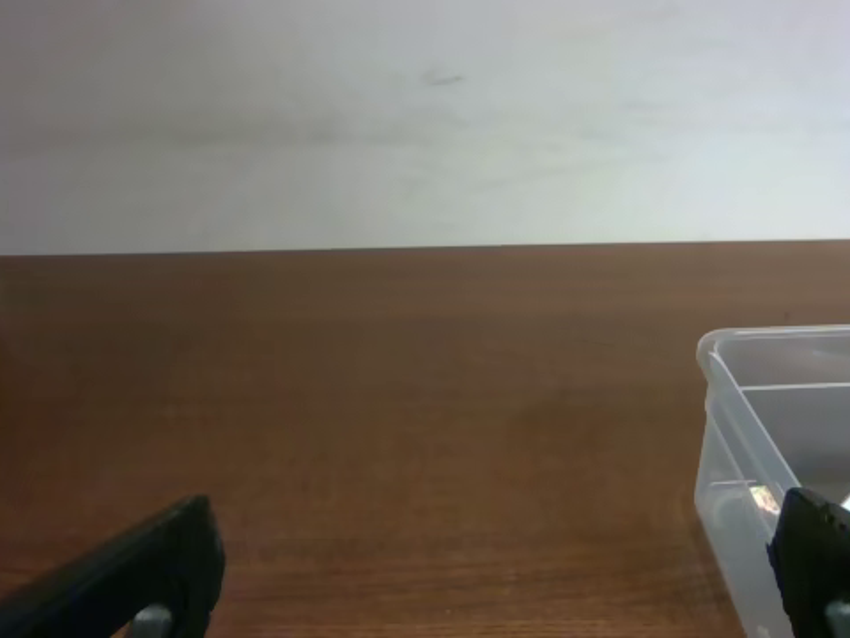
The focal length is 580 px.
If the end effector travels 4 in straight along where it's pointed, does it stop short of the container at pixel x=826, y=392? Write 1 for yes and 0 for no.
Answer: 1
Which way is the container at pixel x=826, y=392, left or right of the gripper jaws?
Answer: right
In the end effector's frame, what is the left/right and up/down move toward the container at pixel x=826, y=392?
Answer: right 6.6 in, down 3.6 in
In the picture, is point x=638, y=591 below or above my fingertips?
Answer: below
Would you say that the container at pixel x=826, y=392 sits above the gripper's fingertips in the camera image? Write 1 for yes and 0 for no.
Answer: 1
